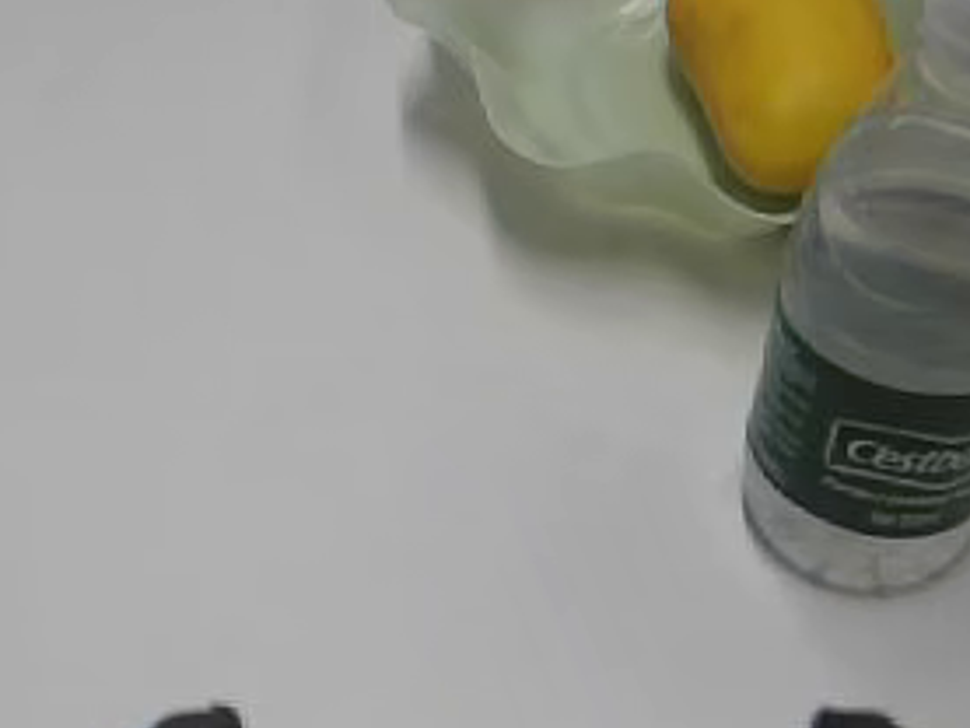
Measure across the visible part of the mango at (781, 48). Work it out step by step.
Real size: about 6.1 cm
Opposite edges: (690, 90), (878, 4)
Size in pixels = sqrt((878 - 690)^2 + (90 - 4)^2) = 207 px
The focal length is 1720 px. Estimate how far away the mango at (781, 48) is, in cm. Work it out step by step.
Distance = focal length * real size / size in pixels = 1720 * 6.1 / 207 = 50.7 cm
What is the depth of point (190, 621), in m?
0.414
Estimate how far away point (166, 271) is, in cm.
49.5
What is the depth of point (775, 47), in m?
0.503
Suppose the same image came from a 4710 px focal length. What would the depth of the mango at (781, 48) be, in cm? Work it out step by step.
Distance = focal length * real size / size in pixels = 4710 * 6.1 / 207 = 138.8 cm
